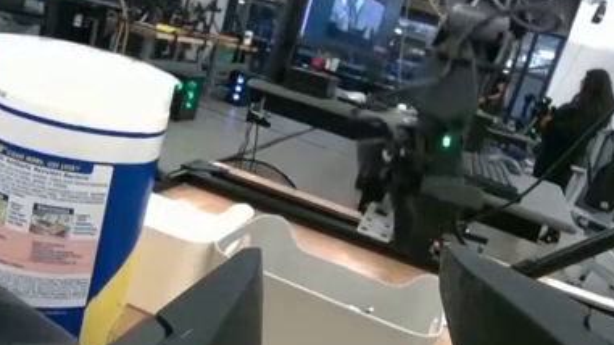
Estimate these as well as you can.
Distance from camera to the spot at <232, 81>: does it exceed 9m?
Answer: no
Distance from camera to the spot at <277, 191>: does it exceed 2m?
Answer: no
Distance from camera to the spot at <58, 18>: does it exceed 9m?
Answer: no
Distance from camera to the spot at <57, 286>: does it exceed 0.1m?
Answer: yes
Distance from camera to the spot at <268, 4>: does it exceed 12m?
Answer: no
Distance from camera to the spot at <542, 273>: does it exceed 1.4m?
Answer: no
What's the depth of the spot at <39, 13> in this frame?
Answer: around 4.24m
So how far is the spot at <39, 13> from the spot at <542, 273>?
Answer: around 4.53m
